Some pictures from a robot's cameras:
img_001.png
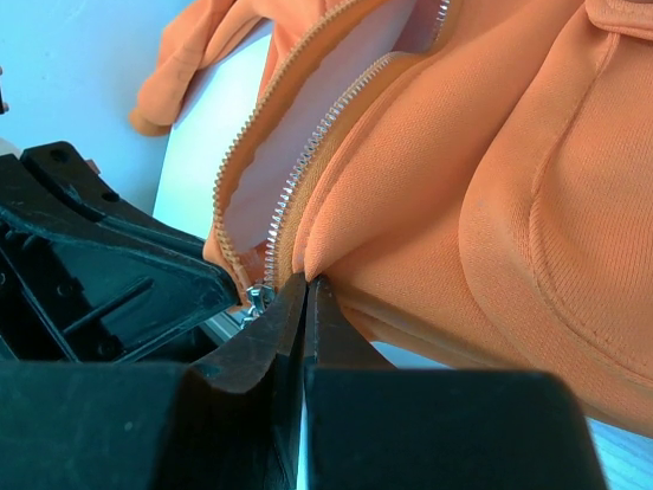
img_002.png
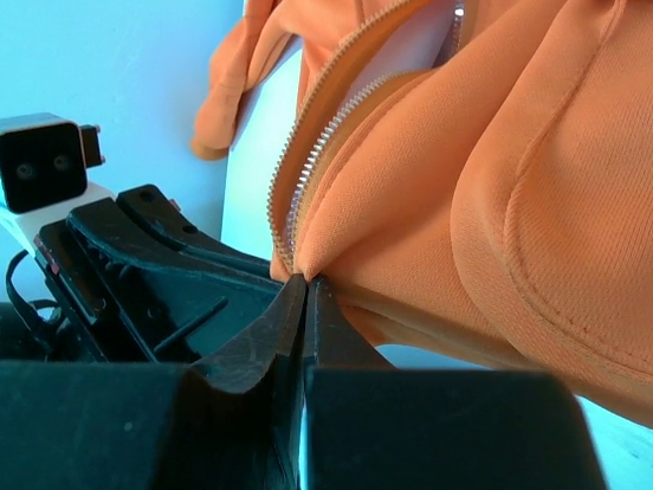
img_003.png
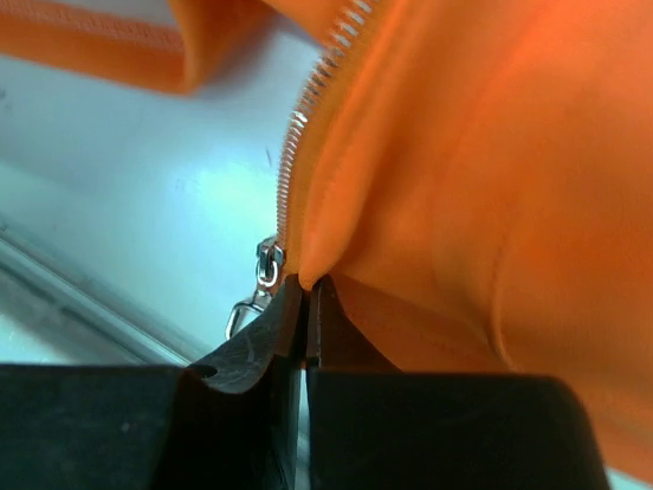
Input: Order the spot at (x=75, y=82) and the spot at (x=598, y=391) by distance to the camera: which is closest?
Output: The spot at (x=598, y=391)
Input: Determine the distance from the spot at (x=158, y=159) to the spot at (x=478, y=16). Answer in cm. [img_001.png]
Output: Around 60.7 centimetres
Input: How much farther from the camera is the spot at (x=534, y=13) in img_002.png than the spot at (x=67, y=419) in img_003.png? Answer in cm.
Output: 11.4 centimetres
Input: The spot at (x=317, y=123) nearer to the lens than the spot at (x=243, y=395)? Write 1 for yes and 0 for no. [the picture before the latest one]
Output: 0
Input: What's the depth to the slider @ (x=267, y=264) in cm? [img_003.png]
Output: Around 15.2 centimetres
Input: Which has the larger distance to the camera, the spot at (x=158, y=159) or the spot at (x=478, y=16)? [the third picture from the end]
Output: The spot at (x=158, y=159)
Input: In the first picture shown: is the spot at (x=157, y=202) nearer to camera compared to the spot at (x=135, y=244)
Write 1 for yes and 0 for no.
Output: 0
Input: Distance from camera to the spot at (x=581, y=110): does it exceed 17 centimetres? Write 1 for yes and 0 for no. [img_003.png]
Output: 0
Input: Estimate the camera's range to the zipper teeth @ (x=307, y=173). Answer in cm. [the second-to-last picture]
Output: Around 15.5 centimetres
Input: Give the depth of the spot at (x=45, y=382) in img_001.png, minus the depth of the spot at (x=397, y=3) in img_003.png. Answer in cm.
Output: -7.7 centimetres
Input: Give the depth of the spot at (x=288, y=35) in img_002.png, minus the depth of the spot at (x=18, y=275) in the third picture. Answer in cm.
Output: 28.4 centimetres
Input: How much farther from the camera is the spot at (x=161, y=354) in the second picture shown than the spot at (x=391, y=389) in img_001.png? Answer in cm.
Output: 18.1 centimetres
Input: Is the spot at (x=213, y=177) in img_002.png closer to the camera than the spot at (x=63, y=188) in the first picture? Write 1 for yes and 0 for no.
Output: 0
